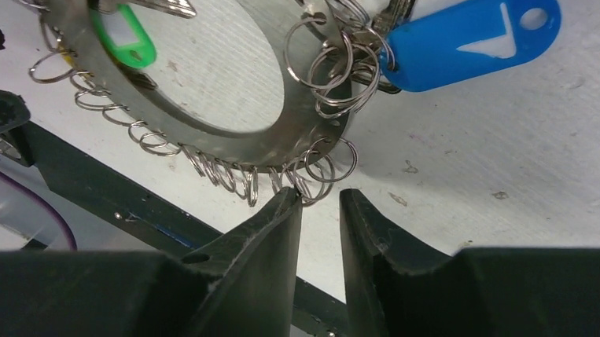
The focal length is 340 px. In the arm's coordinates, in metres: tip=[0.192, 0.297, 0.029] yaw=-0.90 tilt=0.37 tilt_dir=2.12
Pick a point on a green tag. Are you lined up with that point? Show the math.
Green tag: at (124, 34)
Where the gripper would land: (333, 160)
Offset right in the picture ~ -0.098 m
Offset up in the picture ~ 0.047 m
Picture right, in the arm's axes = (cos(yaw), sin(yaw)) = (cos(-0.90), sin(-0.90)) = (0.622, -0.783)
Picture up, in the arm's axes = (-sin(yaw), cos(yaw)) = (0.783, 0.622)
Move = offset right * picture right + offset up * picture up = -0.098 * (0.622, -0.783) + 0.047 * (0.783, 0.622) = (-0.024, 0.106) m
New position = tip + move = (0.192, 0.297) + (-0.024, 0.106) = (0.168, 0.403) m
Distance to move = sqrt((-0.024)**2 + 0.106**2) = 0.109 m
Lined up (within 0.02 m)? 0.109 >= 0.02, so no
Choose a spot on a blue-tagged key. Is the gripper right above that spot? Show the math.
Blue-tagged key: at (475, 34)
Where the gripper would land: (333, 160)
Offset right in the picture ~ 0.041 m
Offset up in the picture ~ 0.075 m
Picture right, in the arm's axes = (cos(yaw), sin(yaw)) = (cos(-0.90), sin(-0.90)) = (0.622, -0.783)
Picture up, in the arm's axes = (-sin(yaw), cos(yaw)) = (0.783, 0.622)
Move = offset right * picture right + offset up * picture up = 0.041 * (0.622, -0.783) + 0.075 * (0.783, 0.622) = (0.084, 0.015) m
New position = tip + move = (0.192, 0.297) + (0.084, 0.015) = (0.276, 0.312) m
Distance to move = sqrt(0.084**2 + 0.015**2) = 0.085 m
Lined up (within 0.02 m)? 0.085 >= 0.02, so no
